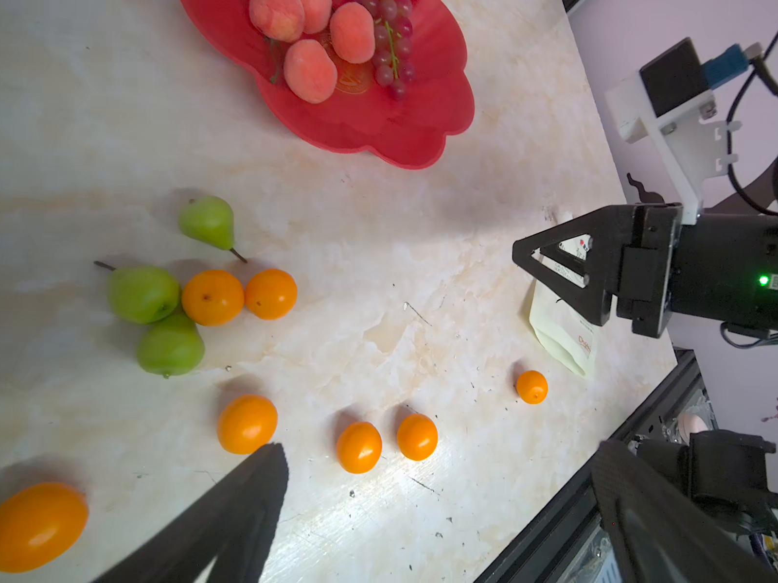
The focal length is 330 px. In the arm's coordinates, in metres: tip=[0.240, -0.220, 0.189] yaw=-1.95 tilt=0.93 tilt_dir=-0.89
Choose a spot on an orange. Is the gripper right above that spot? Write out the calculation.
Orange: at (249, 416)
Where the gripper would land: (298, 420)
Error right in the picture ≈ -0.035 m
Error up in the picture ≈ 0.007 m
Picture right, in the arm's axes = (cos(yaw), sin(yaw)) = (cos(-1.95), sin(-1.95)) = (-0.370, -0.929)
Picture up, in the arm's axes = (-sin(yaw), cos(yaw)) = (0.929, -0.370)
Move = error right * picture right + error up * picture up = -0.035 * (-0.370, -0.929) + 0.007 * (0.929, -0.370) = (0.019, 0.030) m
New position = tip + move = (0.240, -0.220) + (0.019, 0.030) = (0.259, -0.190) m
Distance to move = sqrt(0.019^2 + 0.030^2) = 0.036 m
Lined up (within 0.02 m)? 0.036 >= 0.02, so no
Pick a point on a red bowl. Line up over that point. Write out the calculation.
Red bowl: at (360, 120)
Where the gripper would land: (298, 420)
Error right in the picture ≈ 0.025 m
Error up in the picture ≈ 0.254 m
Picture right, in the arm's axes = (cos(yaw), sin(yaw)) = (cos(-1.95), sin(-1.95)) = (-0.370, -0.929)
Picture up, in the arm's axes = (-sin(yaw), cos(yaw)) = (0.929, -0.370)
Move = error right * picture right + error up * picture up = 0.025 * (-0.370, -0.929) + 0.254 * (0.929, -0.370) = (0.227, -0.117) m
New position = tip + move = (0.240, -0.220) + (0.227, -0.117) = (0.467, -0.337) m
Distance to move = sqrt(0.227^2 + (-0.117)^2) = 0.255 m
Lined up before moving (within 0.02 m)? 0.255 >= 0.02, so no
